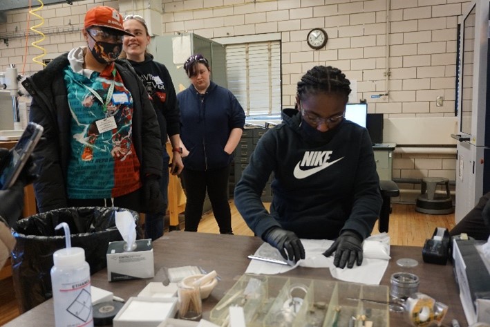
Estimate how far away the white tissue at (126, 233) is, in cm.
108.0
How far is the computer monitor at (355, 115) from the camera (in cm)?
452.0
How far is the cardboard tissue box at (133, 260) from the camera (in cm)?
103.4
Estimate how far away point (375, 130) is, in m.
4.656
